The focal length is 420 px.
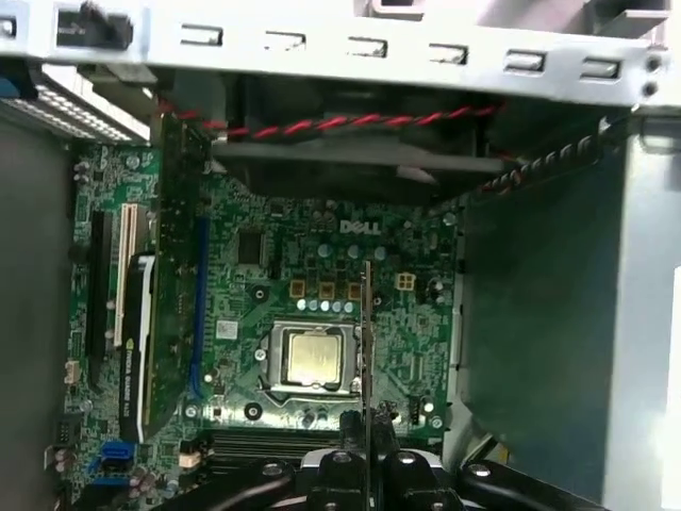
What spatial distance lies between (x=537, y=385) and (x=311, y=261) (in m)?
0.147

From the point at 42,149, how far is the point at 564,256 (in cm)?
27.7

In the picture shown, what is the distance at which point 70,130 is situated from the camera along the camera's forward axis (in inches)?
9.24

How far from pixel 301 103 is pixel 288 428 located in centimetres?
21.4

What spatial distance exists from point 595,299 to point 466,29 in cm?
9.8

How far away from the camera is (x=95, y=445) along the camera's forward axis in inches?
10.47

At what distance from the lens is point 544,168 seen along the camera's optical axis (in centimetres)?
18.3

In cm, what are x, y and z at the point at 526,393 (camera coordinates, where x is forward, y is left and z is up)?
(18.9, -8.4, -6.0)

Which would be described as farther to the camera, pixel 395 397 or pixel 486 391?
pixel 395 397

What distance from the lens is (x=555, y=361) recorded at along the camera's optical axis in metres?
0.167

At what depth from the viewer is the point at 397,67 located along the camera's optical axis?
4.50 inches

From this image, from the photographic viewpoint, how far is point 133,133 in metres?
0.242

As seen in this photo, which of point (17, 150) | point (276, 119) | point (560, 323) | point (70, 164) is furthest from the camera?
point (70, 164)

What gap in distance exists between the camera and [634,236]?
13.3 centimetres

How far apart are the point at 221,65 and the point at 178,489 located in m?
0.261

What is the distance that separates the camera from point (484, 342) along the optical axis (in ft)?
0.792

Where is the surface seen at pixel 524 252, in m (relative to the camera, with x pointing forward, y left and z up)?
(0.199, -0.088, 0.004)

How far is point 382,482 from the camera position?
11.3cm

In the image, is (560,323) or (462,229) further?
(462,229)

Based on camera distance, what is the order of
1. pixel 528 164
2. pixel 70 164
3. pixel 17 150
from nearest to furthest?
pixel 528 164 < pixel 17 150 < pixel 70 164

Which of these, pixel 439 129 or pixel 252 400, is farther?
pixel 252 400

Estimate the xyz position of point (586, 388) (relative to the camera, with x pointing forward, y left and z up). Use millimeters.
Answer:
(146, -87, -44)

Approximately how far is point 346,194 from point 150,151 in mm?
138
